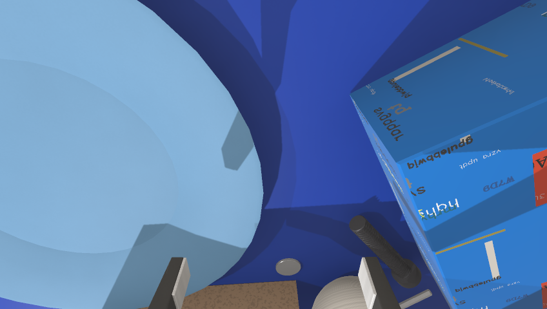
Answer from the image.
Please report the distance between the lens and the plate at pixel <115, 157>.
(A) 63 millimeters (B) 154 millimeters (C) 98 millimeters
B
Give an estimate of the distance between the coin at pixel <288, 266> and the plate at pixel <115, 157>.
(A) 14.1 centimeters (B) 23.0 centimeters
A
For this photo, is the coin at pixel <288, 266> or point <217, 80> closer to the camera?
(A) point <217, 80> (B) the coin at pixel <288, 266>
A
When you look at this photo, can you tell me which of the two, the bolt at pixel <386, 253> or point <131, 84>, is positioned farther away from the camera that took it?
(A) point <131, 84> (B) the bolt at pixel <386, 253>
B
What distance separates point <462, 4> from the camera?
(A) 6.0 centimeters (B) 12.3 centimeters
B
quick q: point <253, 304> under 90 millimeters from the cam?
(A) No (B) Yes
A
